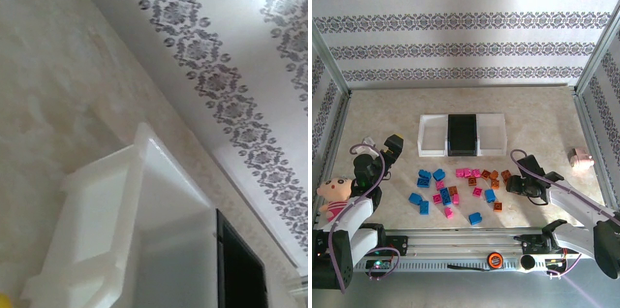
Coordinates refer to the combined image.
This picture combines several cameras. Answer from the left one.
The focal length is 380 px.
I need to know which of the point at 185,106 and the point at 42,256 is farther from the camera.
the point at 185,106
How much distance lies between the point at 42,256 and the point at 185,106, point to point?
38.4 centimetres
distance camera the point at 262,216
77.5 centimetres
